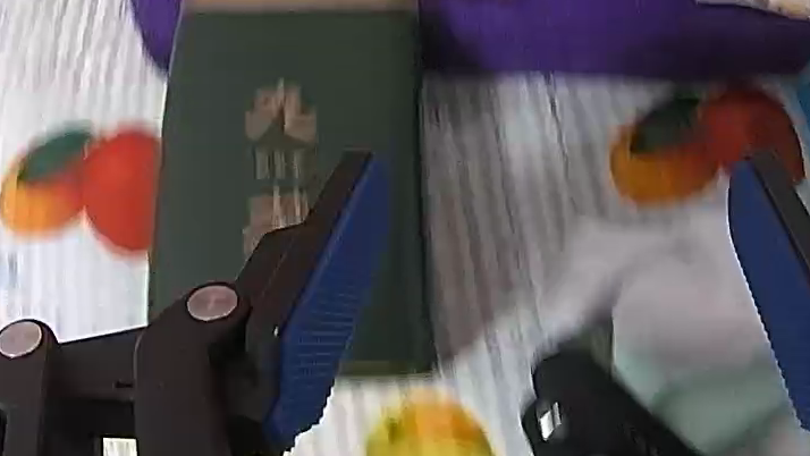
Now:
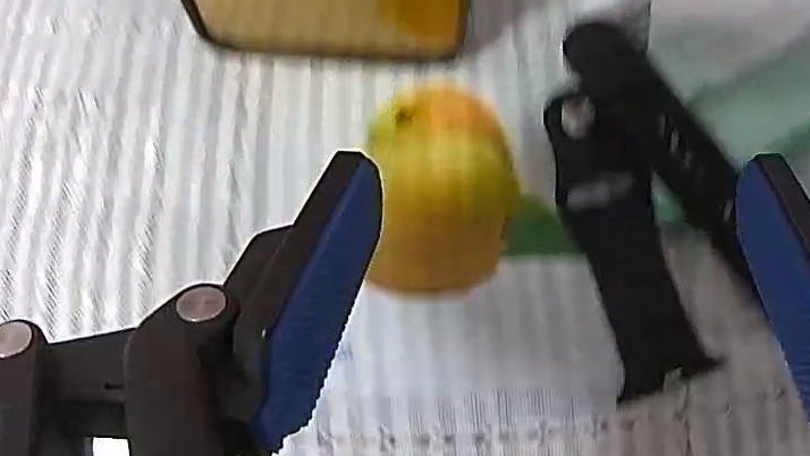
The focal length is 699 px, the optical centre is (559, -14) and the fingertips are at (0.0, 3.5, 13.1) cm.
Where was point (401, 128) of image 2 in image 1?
[393, 440]
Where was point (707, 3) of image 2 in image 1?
[669, 311]
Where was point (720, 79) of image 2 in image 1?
[683, 379]
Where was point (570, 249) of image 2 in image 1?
out of view
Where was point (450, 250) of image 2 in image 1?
out of view
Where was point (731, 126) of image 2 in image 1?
[695, 417]
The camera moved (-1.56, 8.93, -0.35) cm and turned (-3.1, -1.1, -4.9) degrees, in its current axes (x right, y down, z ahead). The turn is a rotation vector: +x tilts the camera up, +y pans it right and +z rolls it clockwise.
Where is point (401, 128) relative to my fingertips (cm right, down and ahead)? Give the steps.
Same point in image 1: (393, 440)
Lens distortion: too large to triangulate
Depth by eye ≈ 19.8 cm
Right of the camera ≈ -4.6 cm
Down from the camera ≈ 4.2 cm
Offset = (right, down, depth) - fingertips = (-4.6, 4.2, 19.8) - (0.0, 3.5, 13.1) = (-4.6, 0.7, 6.7) cm
Between the fingers? no
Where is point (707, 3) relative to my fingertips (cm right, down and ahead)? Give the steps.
Same point in image 1: (669, 311)
Lens distortion: too large to triangulate
Depth by eye ≈ 19.9 cm
Right of the camera = (x - centre x) * depth / focal length = (707 - 559) * 19.9 / 699 = 4.2 cm
Down from the camera = (y - centre y) * depth / focal length = (3 - (-14)) * 19.9 / 699 = 0.5 cm
Offset = (right, down, depth) - fingertips = (4.2, 0.5, 19.9) - (0.0, 3.5, 13.1) = (4.2, -3.0, 6.8) cm
Between the fingers? no
